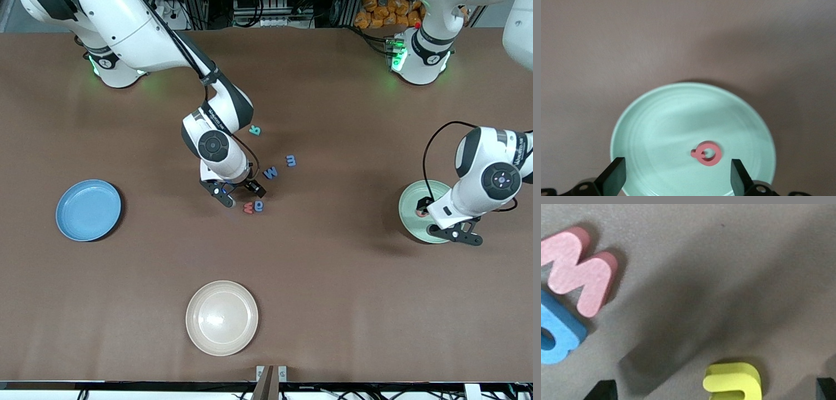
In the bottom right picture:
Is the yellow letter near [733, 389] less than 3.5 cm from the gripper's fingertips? yes
